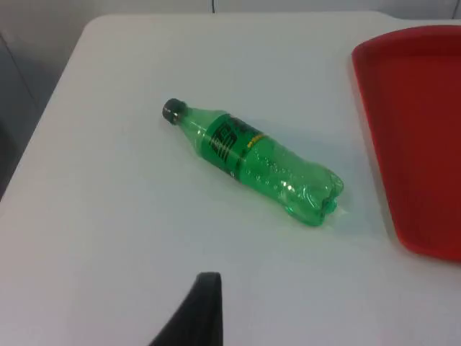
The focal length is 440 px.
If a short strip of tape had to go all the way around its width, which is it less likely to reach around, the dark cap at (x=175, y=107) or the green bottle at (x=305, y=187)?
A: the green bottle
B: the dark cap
A
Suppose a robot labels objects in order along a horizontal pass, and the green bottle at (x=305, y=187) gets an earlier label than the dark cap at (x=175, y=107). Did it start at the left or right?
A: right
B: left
A
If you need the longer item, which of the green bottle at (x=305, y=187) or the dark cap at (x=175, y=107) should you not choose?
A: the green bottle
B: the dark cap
B
